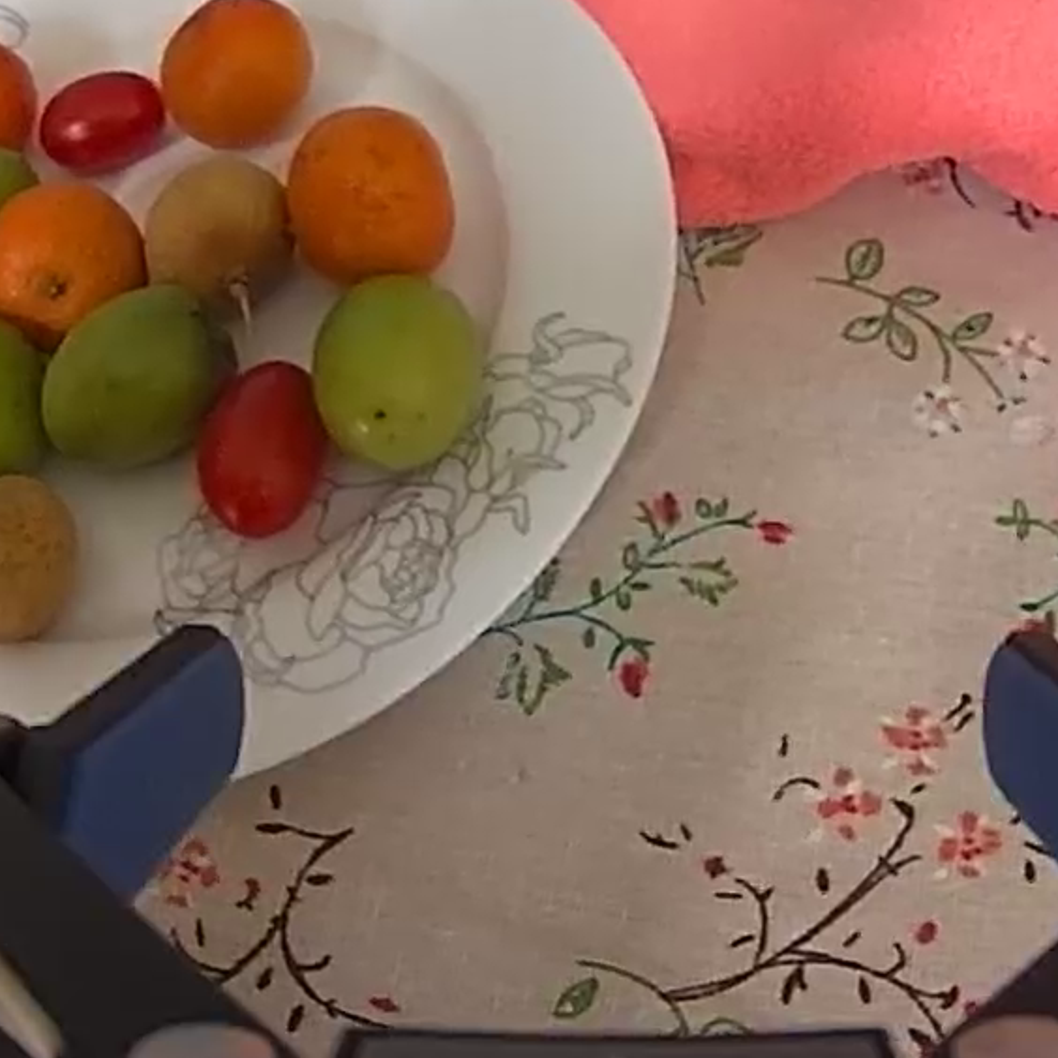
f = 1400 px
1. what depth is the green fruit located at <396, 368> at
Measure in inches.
The camera is 8.6 in from the green fruit located at <396, 368>.
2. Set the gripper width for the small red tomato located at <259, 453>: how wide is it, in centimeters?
Approximately 2.2 cm.
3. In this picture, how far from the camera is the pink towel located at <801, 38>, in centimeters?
Somewhere near 25.8 cm.
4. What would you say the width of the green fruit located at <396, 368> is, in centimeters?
It's about 2.8 cm across.
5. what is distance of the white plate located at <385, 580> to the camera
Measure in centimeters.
That's 21.5 cm.
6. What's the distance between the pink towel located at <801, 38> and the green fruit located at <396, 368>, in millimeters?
Somewhere around 101 mm.
